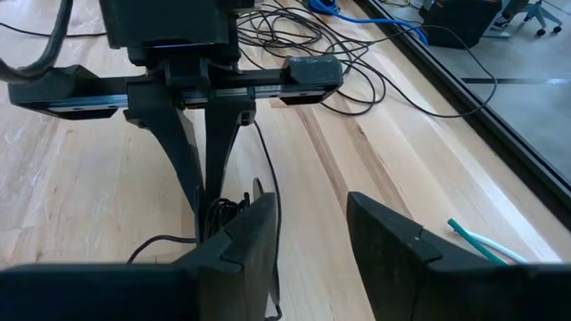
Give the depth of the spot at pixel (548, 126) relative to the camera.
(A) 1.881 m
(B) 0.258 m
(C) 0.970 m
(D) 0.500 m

A

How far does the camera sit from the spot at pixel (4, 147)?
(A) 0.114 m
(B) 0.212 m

B

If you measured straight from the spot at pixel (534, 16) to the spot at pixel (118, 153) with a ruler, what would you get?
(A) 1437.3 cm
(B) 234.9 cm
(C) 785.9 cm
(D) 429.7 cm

D

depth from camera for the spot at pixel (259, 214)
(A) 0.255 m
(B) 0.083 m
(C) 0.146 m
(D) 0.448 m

B

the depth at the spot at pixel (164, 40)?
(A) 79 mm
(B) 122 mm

B

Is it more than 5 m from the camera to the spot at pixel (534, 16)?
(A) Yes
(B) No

B

